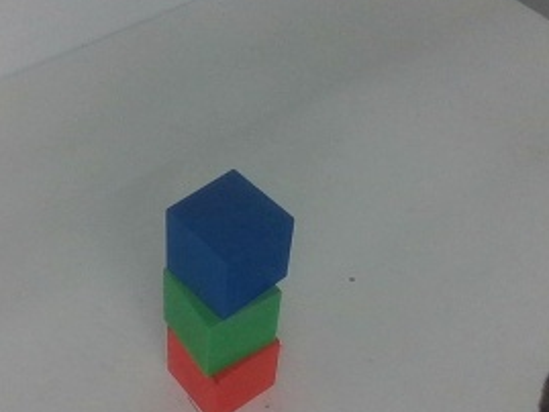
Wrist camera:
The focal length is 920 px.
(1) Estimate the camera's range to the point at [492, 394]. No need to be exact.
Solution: Roughly 61 cm.
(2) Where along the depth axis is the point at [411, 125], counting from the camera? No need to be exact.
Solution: Roughly 78 cm.
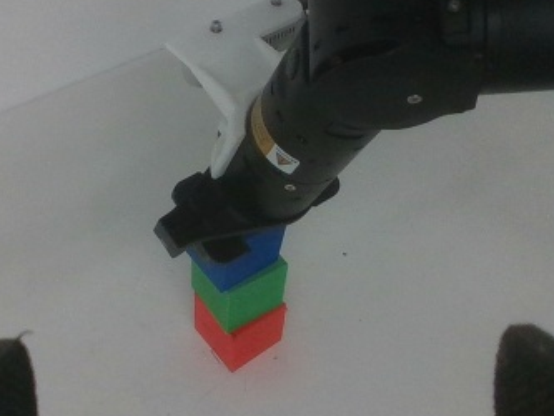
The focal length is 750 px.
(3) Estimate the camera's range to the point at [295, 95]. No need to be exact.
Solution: Roughly 32 cm.
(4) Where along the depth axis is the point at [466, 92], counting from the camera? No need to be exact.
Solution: Roughly 29 cm.
